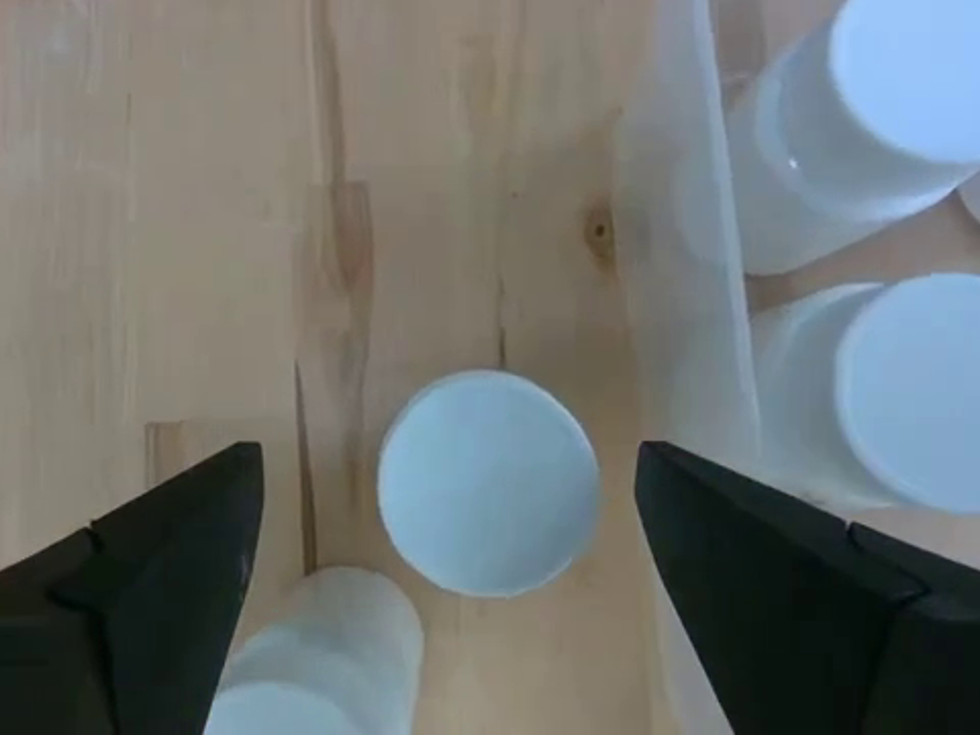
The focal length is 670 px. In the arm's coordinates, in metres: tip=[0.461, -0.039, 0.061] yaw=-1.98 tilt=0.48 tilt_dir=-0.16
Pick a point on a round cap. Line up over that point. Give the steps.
Round cap: at (950, 348)
Where the gripper would land: (469, 478)
Gap right in the picture ≈ 0.072 m
Gap up in the picture ≈ 0.020 m
Picture right, in the arm's axes = (cos(yaw), sin(yaw)) = (cos(-1.98), sin(-1.98)) = (-0.398, -0.917)
Picture up, in the arm's axes = (-sin(yaw), cos(yaw)) = (0.917, -0.398)
Move = gap right × picture right + gap up × picture up = 0.072 × (-0.398, -0.917) + 0.020 × (0.917, -0.398) = (-0.010, -0.074) m
Target = tip + move = (0.461, -0.039) + (-0.010, -0.074) = (0.451, -0.113) m
Distance to move = √((-0.010)² + (-0.074)²) = 0.075 m
Lined up before moving (within 0.02 m)? 0.075 ≥ 0.02, so no
